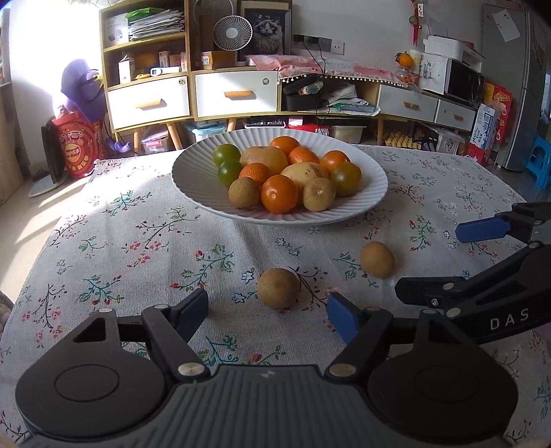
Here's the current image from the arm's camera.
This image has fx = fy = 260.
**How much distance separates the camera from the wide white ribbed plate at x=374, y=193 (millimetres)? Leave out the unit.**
203

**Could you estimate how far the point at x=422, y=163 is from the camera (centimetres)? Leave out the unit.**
36

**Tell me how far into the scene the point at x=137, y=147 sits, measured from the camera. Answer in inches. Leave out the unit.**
41

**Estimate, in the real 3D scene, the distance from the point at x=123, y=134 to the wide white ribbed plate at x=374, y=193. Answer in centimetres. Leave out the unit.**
117

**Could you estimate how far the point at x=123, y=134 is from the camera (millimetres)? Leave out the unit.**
989

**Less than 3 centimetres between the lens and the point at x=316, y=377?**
nope

